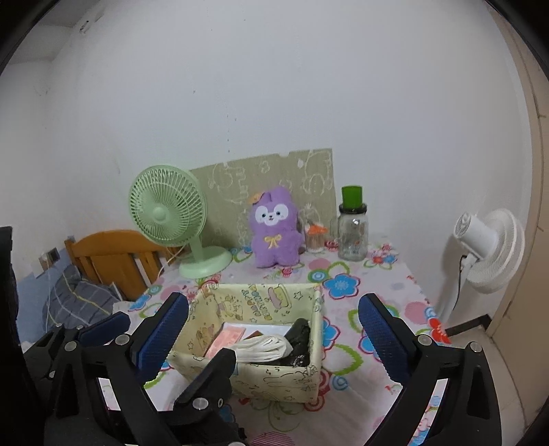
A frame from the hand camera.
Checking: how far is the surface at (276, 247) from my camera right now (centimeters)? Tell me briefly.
The camera sees the surface at (276, 247) at a depth of 54.1 centimeters.
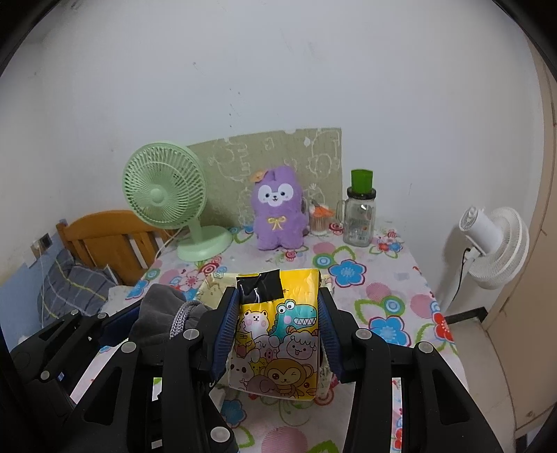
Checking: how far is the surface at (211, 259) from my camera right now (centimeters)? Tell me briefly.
The camera sees the surface at (211, 259) at a depth of 55.1 centimeters.
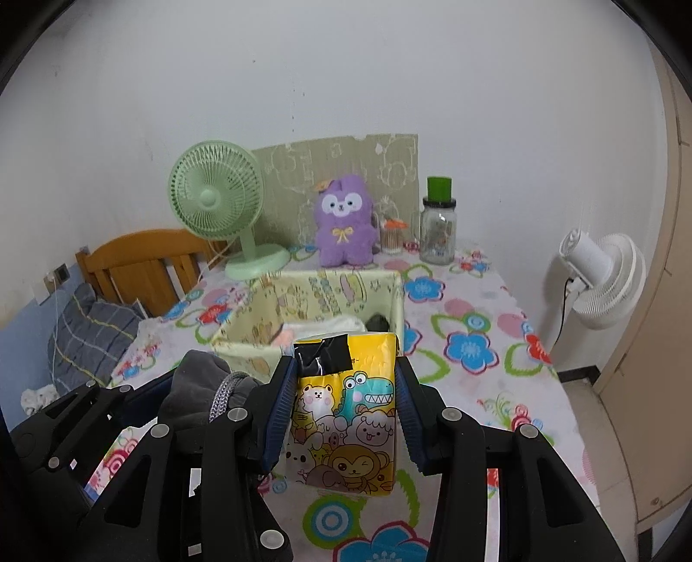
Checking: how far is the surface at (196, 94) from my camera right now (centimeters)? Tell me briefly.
The camera sees the surface at (196, 94) at a depth of 49.7 centimeters.
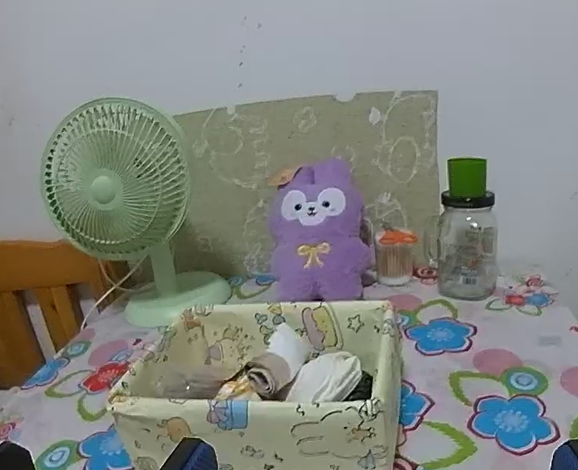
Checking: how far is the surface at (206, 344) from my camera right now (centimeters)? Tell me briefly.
The camera sees the surface at (206, 344) at a depth of 44.2 centimeters.
